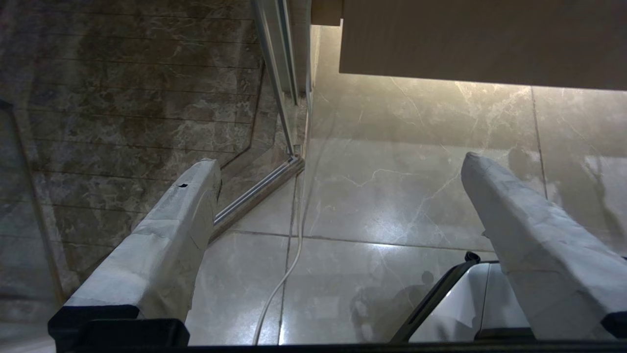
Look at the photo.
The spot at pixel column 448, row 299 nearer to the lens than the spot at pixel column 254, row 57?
Yep.
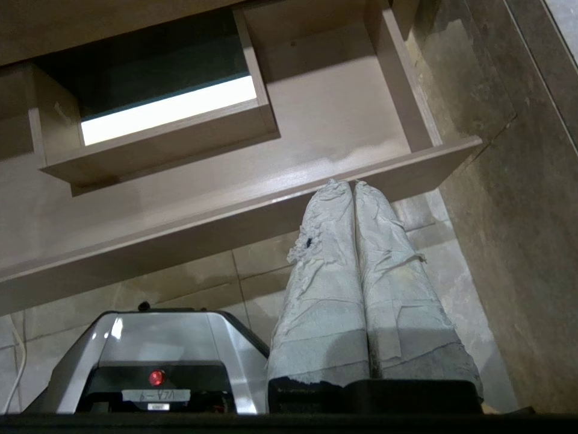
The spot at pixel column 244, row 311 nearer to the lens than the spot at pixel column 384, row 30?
Nope.
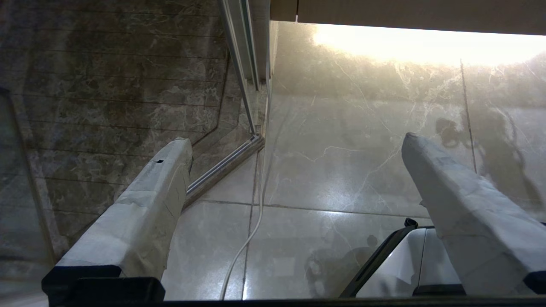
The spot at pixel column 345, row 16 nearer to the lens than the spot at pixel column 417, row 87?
Yep.
